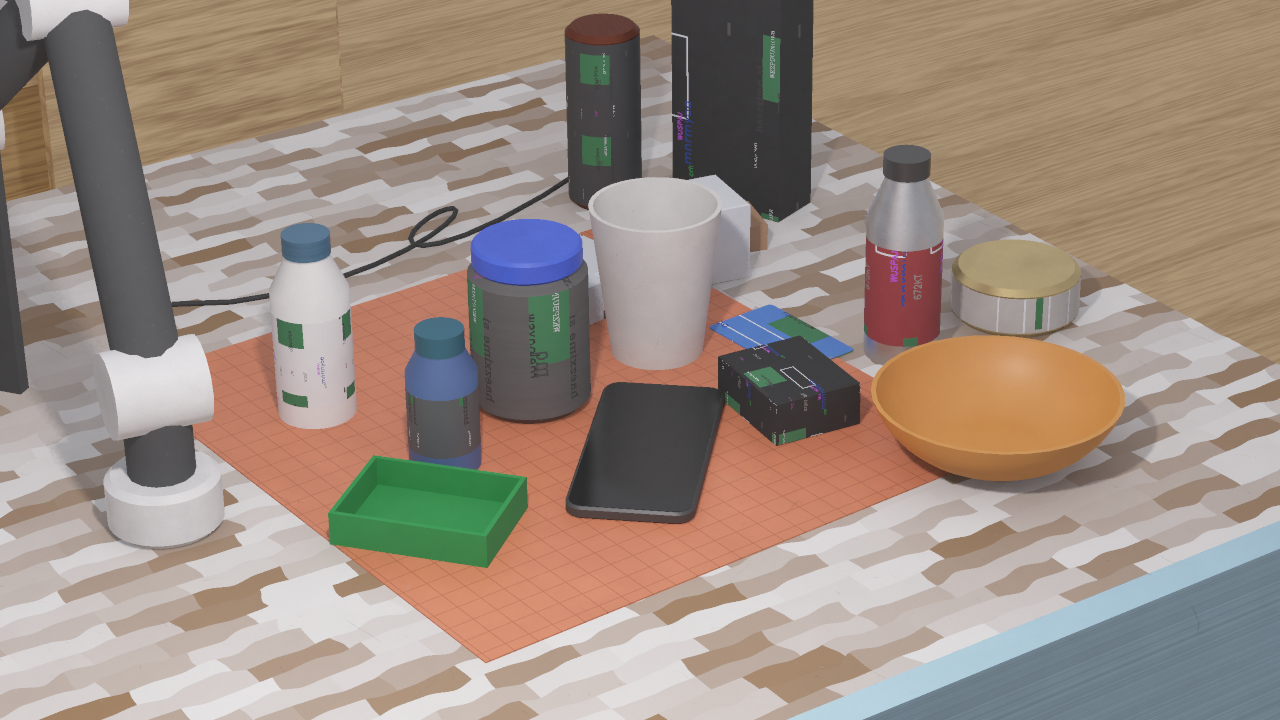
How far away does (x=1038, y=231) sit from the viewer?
4007 millimetres

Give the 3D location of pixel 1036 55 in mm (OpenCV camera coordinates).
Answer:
(608, -467, 4572)

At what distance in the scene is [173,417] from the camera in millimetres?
1698

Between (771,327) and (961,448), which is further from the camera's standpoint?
(771,327)

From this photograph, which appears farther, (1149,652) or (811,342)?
(811,342)

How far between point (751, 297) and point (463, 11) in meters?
2.834

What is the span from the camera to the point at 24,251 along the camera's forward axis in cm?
208.8

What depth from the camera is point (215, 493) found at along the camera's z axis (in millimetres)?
1731

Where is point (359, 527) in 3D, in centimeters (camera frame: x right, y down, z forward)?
(-16.1, 9.6, 171.5)

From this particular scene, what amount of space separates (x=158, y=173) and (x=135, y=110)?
1.880ft

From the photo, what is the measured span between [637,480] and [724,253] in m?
0.290

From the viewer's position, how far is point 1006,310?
193.8cm

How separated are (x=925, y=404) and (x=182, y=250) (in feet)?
1.850

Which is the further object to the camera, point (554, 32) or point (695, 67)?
point (554, 32)

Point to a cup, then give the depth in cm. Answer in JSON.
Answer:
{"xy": [655, 267], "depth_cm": 187.0}

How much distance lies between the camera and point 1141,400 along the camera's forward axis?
1.872 m

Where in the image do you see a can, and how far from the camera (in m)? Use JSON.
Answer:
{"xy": [602, 103], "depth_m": 2.091}

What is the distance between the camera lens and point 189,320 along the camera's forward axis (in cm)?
198.9

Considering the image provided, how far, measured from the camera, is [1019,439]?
181.9 centimetres
